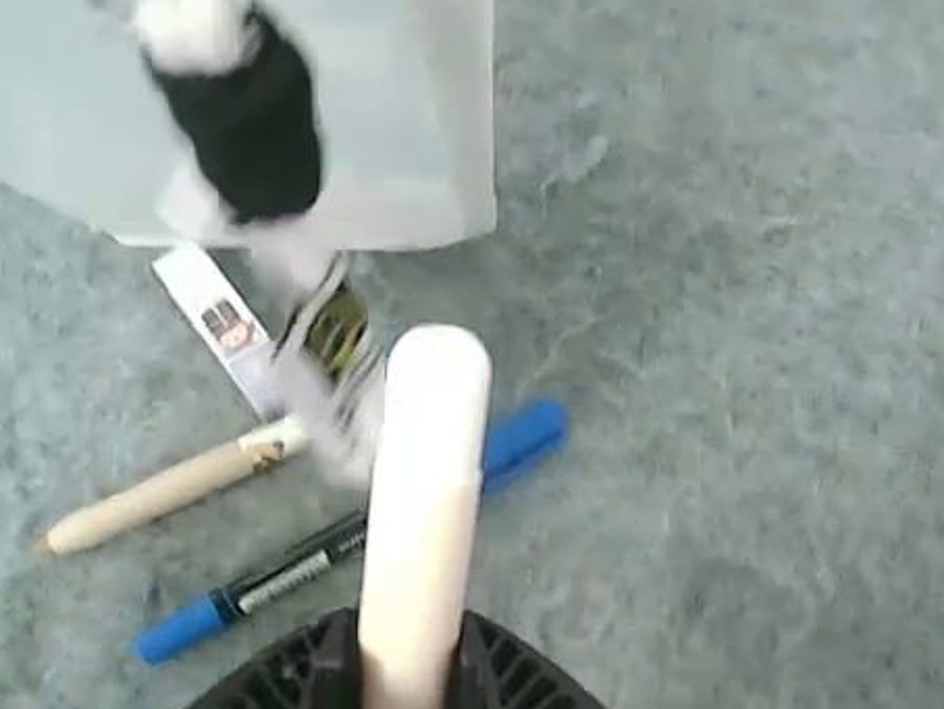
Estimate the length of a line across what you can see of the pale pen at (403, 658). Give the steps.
True size: about 1.2 cm
Edges: (359, 654), (448, 663)
Apparent size = sqrt((448 - 359)^2 + (663 - 654)^2) = 89 px
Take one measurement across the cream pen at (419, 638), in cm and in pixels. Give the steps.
True size: about 1.4 cm
Edges: (357, 632), (455, 642)
Apparent size = sqrt((455 - 357)^2 + (642 - 632)^2) = 99 px
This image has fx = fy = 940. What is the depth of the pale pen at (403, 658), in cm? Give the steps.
Depth = focal length * true size / apparent size = 940 * 1.2 / 89 = 12.7 cm
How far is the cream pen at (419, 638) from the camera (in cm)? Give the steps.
Depth = focal length * true size / apparent size = 940 * 1.4 / 99 = 13.3 cm
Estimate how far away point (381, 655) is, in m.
0.13
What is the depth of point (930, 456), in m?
0.28
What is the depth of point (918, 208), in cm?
31.4
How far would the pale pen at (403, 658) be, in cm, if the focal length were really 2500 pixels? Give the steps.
Depth = focal length * true size / apparent size = 2500 * 1.2 / 89 = 33.7 cm
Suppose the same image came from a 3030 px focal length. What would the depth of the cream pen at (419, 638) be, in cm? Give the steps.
Depth = focal length * true size / apparent size = 3030 * 1.4 / 99 = 42.8 cm
